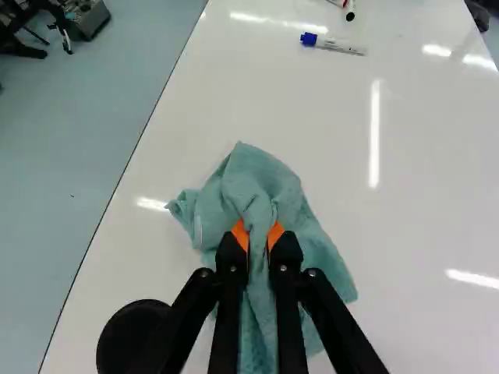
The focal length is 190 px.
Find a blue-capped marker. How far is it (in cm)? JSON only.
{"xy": [309, 39], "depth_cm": 33.3}
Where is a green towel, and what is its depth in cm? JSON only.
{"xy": [253, 188], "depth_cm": 15.1}
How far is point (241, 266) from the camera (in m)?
0.12
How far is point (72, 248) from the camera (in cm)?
93.7
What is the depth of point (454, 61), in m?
0.34
